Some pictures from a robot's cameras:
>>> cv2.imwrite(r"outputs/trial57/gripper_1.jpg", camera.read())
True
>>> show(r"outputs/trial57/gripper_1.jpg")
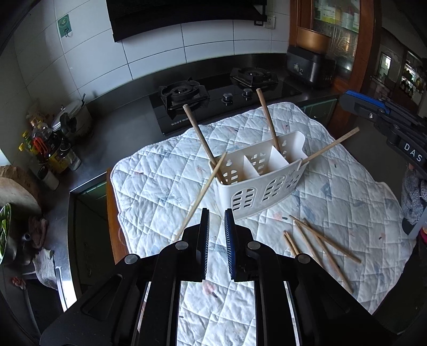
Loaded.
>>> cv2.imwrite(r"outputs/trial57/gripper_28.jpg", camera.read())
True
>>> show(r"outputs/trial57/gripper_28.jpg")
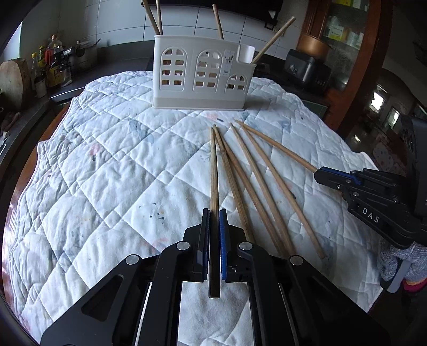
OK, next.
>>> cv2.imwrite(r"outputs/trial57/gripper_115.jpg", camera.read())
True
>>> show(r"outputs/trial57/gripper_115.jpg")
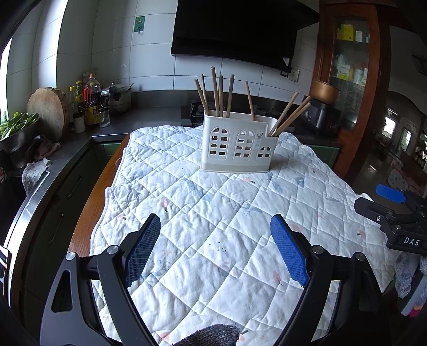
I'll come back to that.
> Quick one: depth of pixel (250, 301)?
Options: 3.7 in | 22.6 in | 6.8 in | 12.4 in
6.8 in
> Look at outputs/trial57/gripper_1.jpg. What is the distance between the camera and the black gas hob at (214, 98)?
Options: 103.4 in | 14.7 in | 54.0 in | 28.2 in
28.2 in
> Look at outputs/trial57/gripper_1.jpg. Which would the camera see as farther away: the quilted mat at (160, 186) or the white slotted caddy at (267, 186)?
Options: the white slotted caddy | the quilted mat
the quilted mat
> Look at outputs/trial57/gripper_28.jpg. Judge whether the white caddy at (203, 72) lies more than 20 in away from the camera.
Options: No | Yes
No
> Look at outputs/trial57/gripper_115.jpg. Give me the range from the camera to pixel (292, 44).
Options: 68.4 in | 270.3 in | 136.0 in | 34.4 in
34.4 in
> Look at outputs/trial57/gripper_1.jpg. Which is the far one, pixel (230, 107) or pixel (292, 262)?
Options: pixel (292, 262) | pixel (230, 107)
pixel (230, 107)
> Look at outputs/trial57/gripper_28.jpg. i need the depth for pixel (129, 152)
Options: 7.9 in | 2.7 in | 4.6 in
7.9 in
